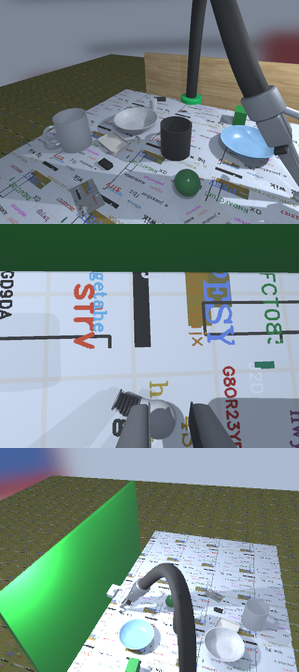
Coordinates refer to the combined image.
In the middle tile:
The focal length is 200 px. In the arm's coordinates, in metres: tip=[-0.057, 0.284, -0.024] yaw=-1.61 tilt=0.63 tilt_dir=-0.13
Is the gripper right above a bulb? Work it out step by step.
Bulb: pixel (159, 413)
Going straight down, the gripper lands at: (162, 403)
Error right in the image: about -0.003 m
Error up in the image: about -0.004 m
Image right, in the arm's axes = (cos(yaw), sin(yaw)) = (cos(-1.61), sin(-1.61)) = (-0.039, -0.999)
Image up, in the arm's axes = (-sin(yaw), cos(yaw)) = (0.999, -0.039)
Move = error right * image right + error up * image up = -0.003 * (-0.039, -0.999) + (-0.004) * (0.999, -0.039) = (-0.004, 0.003) m
Goal = tip + move = (-0.057, 0.284) + (-0.004, 0.003) = (-0.061, 0.287) m
Length of the move = sqrt((-0.004)^2 + 0.003^2) = 0.005 m
Lined up (within 0.02 m)? 0.005 < 0.02, so yes
